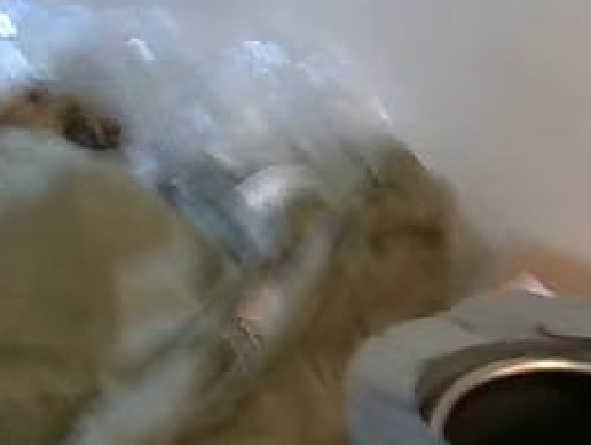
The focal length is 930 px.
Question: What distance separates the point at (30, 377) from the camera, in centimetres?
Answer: Roughly 82.2 centimetres

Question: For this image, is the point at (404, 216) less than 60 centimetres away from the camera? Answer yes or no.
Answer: No

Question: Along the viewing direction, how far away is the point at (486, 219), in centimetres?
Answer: Roughly 106.2 centimetres

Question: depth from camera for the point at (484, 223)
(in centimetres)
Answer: Roughly 106.8 centimetres

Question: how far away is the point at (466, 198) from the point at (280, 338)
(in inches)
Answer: Roughly 13.5 inches

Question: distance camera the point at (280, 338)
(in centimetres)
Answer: Roughly 82.9 centimetres

